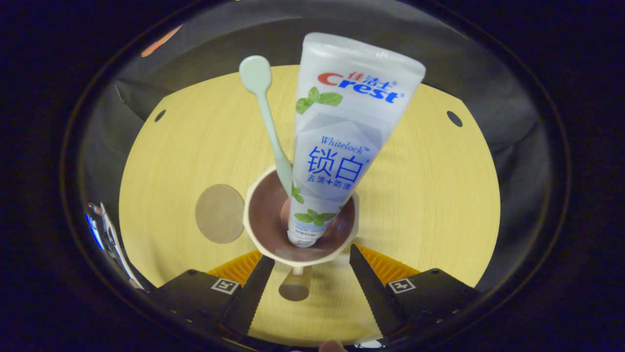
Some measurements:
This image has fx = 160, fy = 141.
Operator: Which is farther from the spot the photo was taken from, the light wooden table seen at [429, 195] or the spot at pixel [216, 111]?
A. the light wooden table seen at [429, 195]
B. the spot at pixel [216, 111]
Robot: B
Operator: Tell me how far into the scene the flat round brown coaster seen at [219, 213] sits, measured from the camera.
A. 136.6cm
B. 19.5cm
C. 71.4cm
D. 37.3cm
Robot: B
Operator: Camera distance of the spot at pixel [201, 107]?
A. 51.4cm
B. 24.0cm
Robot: B
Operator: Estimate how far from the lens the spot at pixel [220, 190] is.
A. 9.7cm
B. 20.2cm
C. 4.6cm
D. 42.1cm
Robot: B
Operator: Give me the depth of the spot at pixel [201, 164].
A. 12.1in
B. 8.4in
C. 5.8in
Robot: B
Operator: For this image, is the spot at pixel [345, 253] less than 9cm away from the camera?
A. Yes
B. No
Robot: B
